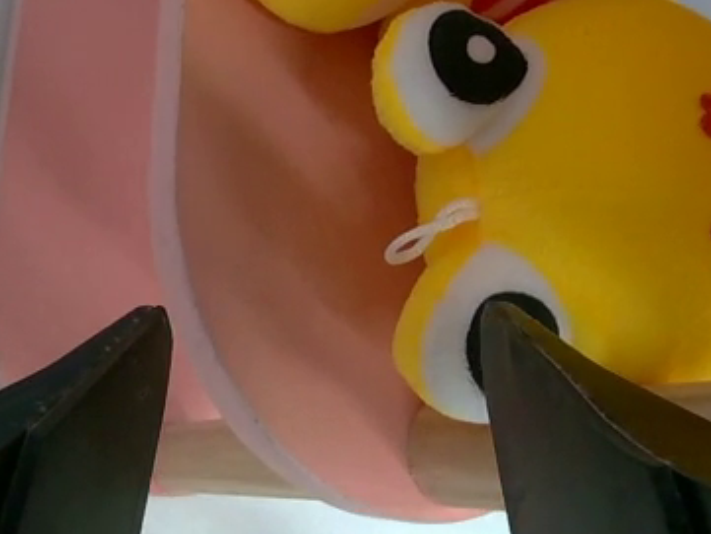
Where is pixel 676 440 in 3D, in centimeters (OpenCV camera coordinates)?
(3.4, 1.8, 8.4)

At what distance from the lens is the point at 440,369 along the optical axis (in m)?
0.182

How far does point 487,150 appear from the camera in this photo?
17.7cm

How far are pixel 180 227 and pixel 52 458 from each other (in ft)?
0.323

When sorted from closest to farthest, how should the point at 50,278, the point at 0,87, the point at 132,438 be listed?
the point at 132,438, the point at 50,278, the point at 0,87

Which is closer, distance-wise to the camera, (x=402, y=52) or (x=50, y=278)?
(x=402, y=52)

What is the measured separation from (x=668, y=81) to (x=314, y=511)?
0.310m

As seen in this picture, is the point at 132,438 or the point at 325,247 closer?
the point at 132,438

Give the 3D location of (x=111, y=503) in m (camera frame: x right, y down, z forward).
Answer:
(-0.035, 0.034, 0.111)

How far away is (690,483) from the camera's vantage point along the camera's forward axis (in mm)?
67

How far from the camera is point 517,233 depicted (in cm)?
17.5

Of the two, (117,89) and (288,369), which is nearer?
(288,369)

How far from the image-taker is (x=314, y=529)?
0.413 m

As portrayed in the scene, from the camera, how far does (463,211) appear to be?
0.181 meters

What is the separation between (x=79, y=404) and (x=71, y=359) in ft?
0.058

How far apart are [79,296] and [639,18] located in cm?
24.8

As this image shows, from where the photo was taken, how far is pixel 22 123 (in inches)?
12.91

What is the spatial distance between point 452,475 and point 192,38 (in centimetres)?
13.1

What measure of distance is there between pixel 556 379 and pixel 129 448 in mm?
65

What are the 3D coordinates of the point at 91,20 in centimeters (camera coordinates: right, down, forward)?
(-12.7, -11.8, 35.7)

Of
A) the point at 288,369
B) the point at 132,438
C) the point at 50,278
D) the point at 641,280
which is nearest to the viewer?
the point at 132,438

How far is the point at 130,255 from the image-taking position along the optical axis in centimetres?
34.7

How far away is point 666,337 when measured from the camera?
0.172 metres
